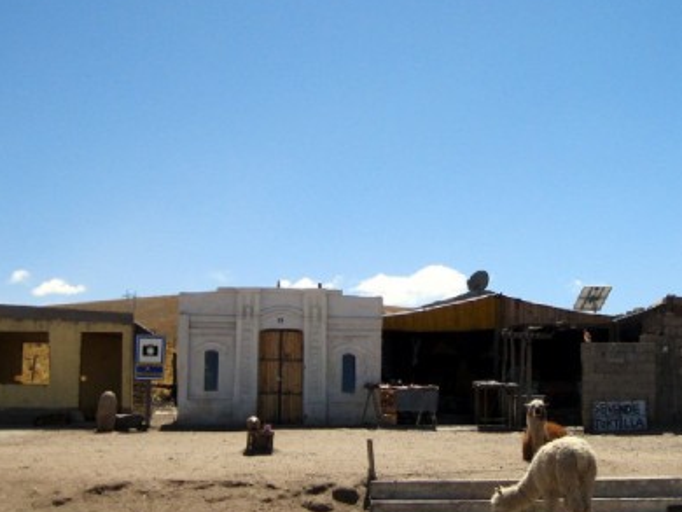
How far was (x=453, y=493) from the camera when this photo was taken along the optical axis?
53.6 ft

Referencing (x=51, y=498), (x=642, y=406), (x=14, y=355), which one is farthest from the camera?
(x=14, y=355)

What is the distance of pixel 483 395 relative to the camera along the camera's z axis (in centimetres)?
2874

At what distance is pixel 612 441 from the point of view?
24.8 meters

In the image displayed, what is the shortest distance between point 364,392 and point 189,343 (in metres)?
4.68

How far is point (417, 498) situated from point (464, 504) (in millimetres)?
883

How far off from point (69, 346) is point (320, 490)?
51.1 feet

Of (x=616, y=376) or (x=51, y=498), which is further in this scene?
(x=616, y=376)

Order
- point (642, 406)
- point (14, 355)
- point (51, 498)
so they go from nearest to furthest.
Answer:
point (51, 498) < point (642, 406) < point (14, 355)

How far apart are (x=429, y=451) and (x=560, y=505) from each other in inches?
239

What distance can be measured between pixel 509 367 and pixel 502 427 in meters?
5.26

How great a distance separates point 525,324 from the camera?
30.4 m

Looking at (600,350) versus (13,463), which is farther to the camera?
(600,350)

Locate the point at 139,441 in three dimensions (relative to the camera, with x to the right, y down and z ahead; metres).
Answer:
(-4.15, 3.81, 23.89)

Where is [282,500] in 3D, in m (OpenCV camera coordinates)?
(-0.82, 3.45, 16.25)

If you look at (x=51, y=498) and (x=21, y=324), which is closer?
(x=51, y=498)

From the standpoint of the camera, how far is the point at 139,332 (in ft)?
106

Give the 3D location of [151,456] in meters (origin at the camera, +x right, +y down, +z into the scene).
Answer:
(-3.25, 3.45, 19.94)

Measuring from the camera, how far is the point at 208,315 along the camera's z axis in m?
29.6

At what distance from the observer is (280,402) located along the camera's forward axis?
29.5 metres

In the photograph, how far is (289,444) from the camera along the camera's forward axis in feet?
75.0

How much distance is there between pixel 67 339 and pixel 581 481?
62.9 ft

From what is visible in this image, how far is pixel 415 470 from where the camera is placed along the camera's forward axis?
60.7ft
